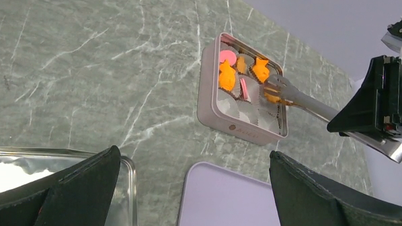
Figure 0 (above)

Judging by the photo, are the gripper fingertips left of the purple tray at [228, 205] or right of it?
Left.
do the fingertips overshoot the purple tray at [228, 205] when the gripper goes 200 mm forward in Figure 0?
Yes.
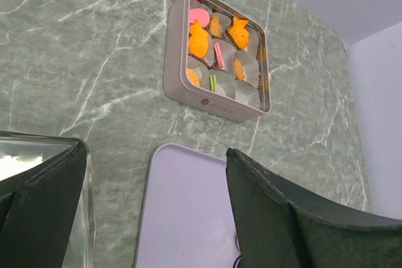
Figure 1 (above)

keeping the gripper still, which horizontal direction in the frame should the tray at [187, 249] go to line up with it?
Left.
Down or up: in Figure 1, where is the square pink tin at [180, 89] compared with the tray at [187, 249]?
Up.
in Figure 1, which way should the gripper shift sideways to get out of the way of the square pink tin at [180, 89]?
Left.
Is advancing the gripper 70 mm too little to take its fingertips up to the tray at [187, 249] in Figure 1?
No.
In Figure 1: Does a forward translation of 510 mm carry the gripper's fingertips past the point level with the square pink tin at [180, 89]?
Yes.
